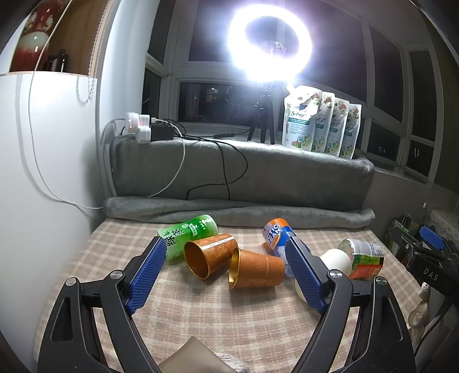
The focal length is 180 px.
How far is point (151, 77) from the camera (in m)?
0.792
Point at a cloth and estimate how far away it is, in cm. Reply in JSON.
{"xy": [149, 210], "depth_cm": 40.5}
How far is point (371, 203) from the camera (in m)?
0.486
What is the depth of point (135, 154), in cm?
40.4
